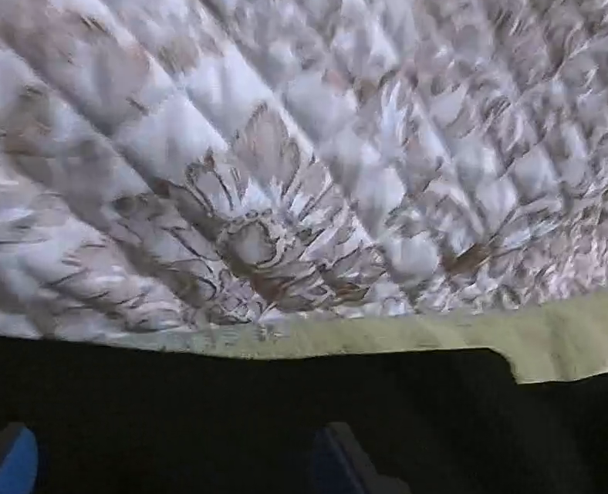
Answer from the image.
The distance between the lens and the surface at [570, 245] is 41.5 cm.
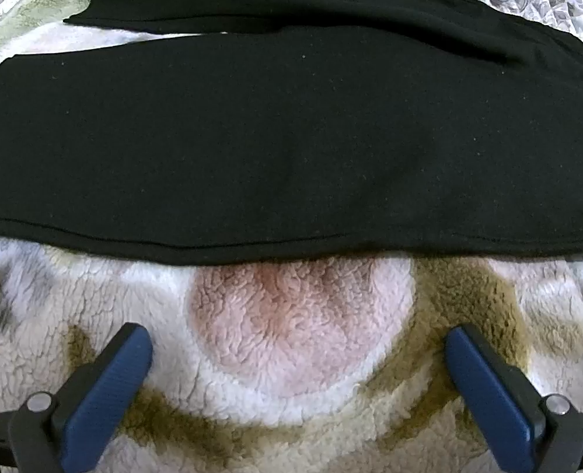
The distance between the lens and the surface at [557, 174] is 15.9 cm.
